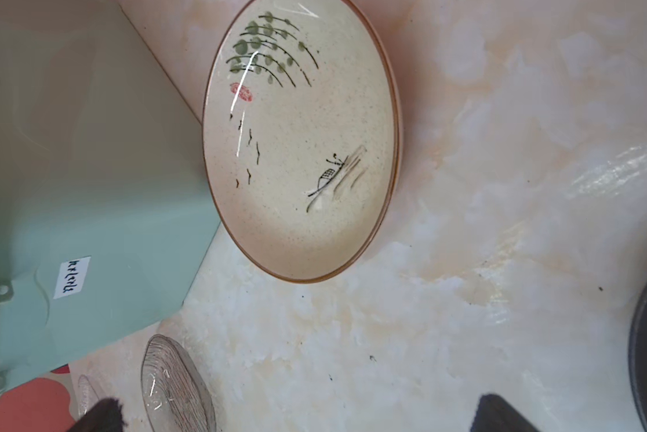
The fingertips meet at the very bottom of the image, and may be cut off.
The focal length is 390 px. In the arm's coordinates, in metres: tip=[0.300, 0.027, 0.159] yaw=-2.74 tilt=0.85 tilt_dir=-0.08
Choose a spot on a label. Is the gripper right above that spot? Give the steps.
Label: pixel (72, 270)
Going straight down, the gripper lands at: (498, 276)
Gap right in the picture ≈ -0.236 m
Gap up in the picture ≈ -0.017 m
Picture right, in the arm's axes = (cos(yaw), sin(yaw)) = (cos(-2.74), sin(-2.74)) = (-0.920, -0.391)
Picture up, in the arm's axes = (-sin(yaw), cos(yaw)) = (0.391, -0.920)
Move = gap right × picture right + gap up × picture up = -0.236 × (-0.920, -0.391) + (-0.017) × (0.391, -0.920) = (0.210, 0.108) m
New position = tip + move = (0.300, 0.027) + (0.210, 0.108) = (0.510, 0.135) m
Length of the move = √(0.210² + 0.108²) = 0.236 m
Lined up (within 0.02 m)? 0.236 ≥ 0.02, so no
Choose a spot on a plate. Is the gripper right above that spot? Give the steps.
Plate: pixel (300, 111)
Going straight down, the gripper lands at: (498, 276)
Gap right in the picture ≈ -0.136 m
Gap up in the picture ≈ 0.086 m
Picture right, in the arm's axes = (cos(yaw), sin(yaw)) = (cos(-2.74), sin(-2.74)) = (-0.920, -0.391)
Picture up, in the arm's axes = (-sin(yaw), cos(yaw)) = (0.391, -0.920)
Move = gap right × picture right + gap up × picture up = -0.136 × (-0.920, -0.391) + 0.086 × (0.391, -0.920) = (0.159, -0.026) m
New position = tip + move = (0.300, 0.027) + (0.159, -0.026) = (0.459, 0.001) m
Length of the move = √(0.159² + (-0.026)²) = 0.161 m
Lined up (within 0.02 m)? 0.161 ≥ 0.02, so no
